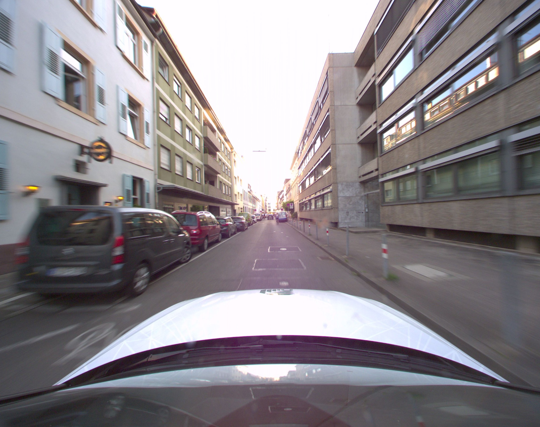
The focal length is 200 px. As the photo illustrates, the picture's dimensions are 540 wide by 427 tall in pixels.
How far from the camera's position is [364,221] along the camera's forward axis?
51.8 ft

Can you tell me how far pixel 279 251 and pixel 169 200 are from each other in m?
8.74

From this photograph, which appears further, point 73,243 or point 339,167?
point 339,167

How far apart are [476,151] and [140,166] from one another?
13913 mm

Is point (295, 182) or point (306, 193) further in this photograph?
point (295, 182)

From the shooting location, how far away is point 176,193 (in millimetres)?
14030

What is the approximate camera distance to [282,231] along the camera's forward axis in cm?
1802

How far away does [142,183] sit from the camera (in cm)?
1053

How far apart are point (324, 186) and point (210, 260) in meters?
14.0

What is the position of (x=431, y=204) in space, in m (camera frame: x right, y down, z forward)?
(6.75, -0.33, 8.66)

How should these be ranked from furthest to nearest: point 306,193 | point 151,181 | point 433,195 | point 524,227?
point 306,193
point 151,181
point 433,195
point 524,227

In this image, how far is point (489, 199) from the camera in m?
6.32

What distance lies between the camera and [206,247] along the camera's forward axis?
9059mm

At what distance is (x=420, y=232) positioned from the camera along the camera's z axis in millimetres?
9810

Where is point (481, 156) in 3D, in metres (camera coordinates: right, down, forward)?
(6.73, -1.78, 6.55)

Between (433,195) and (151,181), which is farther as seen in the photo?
(151,181)

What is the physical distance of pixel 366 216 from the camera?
622 inches

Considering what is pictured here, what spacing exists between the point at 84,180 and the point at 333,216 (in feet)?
47.8

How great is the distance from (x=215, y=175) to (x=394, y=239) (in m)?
20.3

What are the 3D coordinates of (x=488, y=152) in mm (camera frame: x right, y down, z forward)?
(6615, -1818, 6215)

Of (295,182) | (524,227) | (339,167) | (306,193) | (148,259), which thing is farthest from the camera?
(295,182)

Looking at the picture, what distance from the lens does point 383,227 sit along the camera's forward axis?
567 inches

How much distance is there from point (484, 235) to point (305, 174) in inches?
908
